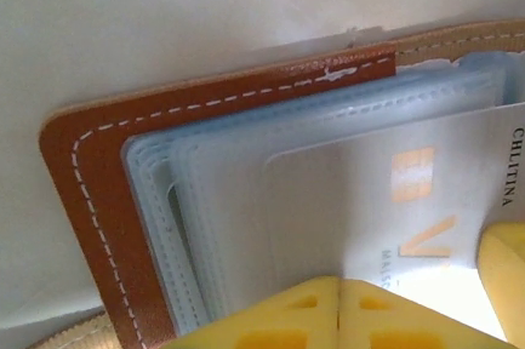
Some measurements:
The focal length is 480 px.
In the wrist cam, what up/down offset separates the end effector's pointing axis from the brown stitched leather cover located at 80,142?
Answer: 1.6 inches up
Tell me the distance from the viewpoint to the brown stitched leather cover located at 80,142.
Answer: 2.7 inches
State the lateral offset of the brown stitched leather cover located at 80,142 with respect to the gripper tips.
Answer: 1.5 inches left
